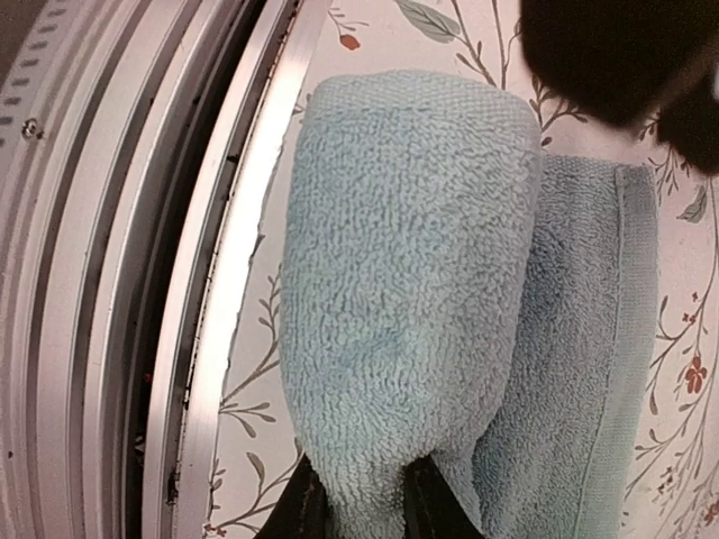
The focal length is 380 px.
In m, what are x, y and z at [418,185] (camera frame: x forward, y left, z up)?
(0.076, -0.012, 0.016)

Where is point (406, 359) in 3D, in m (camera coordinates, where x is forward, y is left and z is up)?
(0.077, -0.009, -0.019)

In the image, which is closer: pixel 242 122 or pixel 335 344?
pixel 335 344

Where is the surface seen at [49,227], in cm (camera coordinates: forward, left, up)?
(12.2, 12.8, 1.6)

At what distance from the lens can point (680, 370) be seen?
115 mm

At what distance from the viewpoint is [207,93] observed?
0.139m

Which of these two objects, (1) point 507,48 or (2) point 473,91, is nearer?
(2) point 473,91

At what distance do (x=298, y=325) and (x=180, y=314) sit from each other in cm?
7.8

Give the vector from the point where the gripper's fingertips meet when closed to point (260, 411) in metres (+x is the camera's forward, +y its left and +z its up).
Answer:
(0.023, 0.034, 0.005)

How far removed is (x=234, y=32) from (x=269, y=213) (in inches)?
3.51

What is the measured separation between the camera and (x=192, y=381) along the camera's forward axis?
0.428 ft

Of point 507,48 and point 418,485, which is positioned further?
point 507,48

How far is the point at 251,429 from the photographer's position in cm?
11.6

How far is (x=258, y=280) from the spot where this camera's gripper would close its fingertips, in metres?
0.064

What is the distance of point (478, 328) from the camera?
0.260 feet

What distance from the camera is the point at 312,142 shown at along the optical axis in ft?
0.267

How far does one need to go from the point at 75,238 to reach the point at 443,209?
0.136 meters

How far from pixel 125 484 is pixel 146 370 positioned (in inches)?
2.16

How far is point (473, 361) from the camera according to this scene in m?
0.080

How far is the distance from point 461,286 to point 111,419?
13.9 cm

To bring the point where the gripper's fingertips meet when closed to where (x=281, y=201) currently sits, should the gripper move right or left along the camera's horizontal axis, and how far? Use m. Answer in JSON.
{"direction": "left", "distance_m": 0.027}

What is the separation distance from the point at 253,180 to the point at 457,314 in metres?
0.087

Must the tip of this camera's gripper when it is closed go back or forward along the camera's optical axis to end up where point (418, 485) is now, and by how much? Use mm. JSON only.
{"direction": "back", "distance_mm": 26}

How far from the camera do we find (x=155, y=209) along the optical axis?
132 millimetres

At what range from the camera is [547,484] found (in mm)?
106
